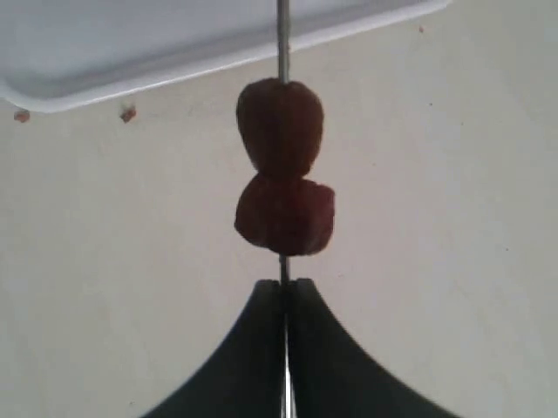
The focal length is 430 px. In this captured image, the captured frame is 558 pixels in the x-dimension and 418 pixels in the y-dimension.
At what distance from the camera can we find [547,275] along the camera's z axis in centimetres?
23.5

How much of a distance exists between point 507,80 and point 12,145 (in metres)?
0.265

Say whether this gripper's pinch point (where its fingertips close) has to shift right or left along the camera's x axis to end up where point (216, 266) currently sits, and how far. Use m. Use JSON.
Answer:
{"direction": "left", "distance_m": 0.032}

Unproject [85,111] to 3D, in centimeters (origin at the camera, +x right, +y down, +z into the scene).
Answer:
(-9.8, -4.2, 22.0)

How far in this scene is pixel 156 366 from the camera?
211 millimetres

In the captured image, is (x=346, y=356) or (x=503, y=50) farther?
(x=503, y=50)

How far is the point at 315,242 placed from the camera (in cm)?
10.0

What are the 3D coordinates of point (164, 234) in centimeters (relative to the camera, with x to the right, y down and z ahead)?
(-5.7, 2.1, 21.7)

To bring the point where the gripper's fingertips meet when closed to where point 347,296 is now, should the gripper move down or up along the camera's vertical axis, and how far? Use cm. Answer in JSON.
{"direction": "down", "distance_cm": 2.0}

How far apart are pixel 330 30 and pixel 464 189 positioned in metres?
0.112

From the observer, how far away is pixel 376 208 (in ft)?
0.752

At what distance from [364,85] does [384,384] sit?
0.191 metres

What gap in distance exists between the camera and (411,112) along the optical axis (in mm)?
237

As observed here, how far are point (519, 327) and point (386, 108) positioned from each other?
0.136m

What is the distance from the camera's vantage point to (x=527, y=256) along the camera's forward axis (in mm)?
235

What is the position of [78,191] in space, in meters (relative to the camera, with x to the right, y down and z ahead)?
(-0.099, -0.001, 0.216)

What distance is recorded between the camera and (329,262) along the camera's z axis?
8.81 inches

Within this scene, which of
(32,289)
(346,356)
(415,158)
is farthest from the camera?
(415,158)

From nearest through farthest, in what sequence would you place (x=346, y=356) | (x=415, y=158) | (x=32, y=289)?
(x=346, y=356) < (x=32, y=289) < (x=415, y=158)

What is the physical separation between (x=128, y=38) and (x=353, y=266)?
0.166 metres

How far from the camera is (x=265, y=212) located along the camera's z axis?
0.325 ft

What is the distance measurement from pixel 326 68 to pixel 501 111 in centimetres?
10.1

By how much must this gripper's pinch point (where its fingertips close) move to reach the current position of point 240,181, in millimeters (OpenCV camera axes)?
(-21, -39, 104)

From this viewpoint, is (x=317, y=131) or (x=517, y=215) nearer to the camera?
(x=317, y=131)

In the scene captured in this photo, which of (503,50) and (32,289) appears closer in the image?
(32,289)

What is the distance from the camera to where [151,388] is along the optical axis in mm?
209

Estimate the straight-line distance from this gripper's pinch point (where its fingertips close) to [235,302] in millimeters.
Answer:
102
